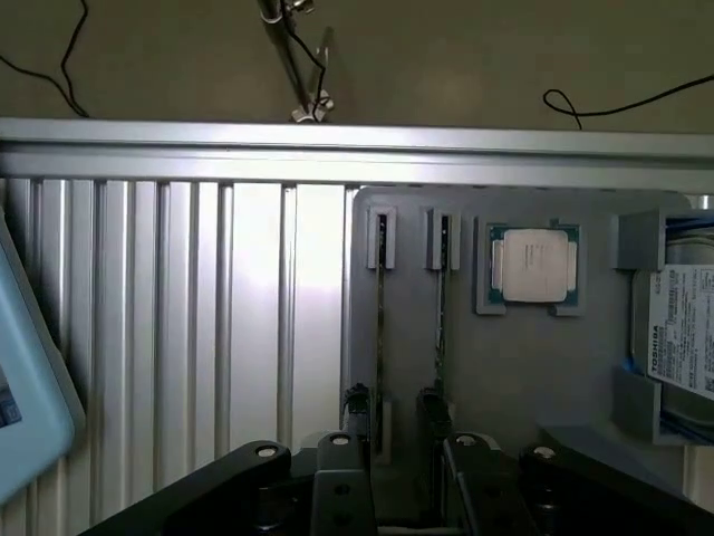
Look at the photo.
Question: Need depth of the surface at (40, 432) from the camera. In centimetres, please. Tell me briefly.
Answer: About 23.6 centimetres.

Question: What's the distance to the square silver processor chip at (533, 266) from the camera position (centimetres)? Tell me briefly.
Answer: 25.0 centimetres, roughly.

Question: how far is it the square silver processor chip at (533, 266) to the surface at (546, 363)
In centimetres, please. Tell me briefly.
Answer: Best guess: 6.2 centimetres.

Question: Report the depth value at the surface at (531, 68). In centimetres, please. Tell me briefly.
Answer: Around 110.8 centimetres.

Question: distance camera the grey plastic parts holder at (502, 380)
In centimetres, please. Answer in a sentence.
Answer: Its depth is about 26.4 centimetres.

Question: I'd like the distance from the camera to the surface at (295, 227). In centimetres, please. Tell me briefly.
Answer: 27.6 centimetres from the camera.

Question: Let me know whether the surface at (122, 323) is farther from the camera than 42 centimetres. (yes/no)
Answer: no

